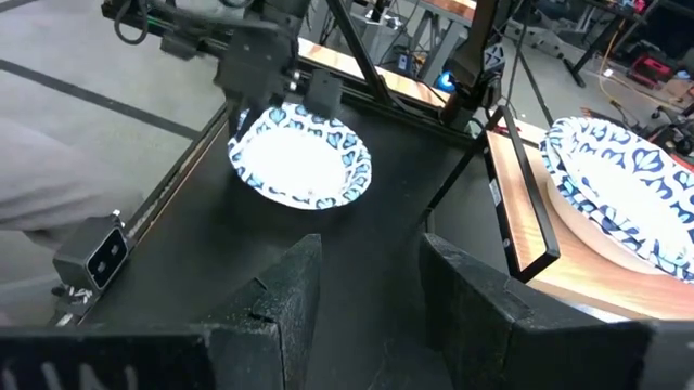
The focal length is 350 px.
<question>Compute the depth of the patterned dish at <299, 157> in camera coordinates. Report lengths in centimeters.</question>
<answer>49.8 centimetres</answer>
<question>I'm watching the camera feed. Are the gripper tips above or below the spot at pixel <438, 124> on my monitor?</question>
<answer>Below</answer>
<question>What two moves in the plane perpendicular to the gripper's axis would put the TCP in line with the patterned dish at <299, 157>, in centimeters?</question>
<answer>Left: 7.5 centimetres and down: 7.1 centimetres</answer>
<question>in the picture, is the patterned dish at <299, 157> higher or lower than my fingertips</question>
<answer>Higher</answer>
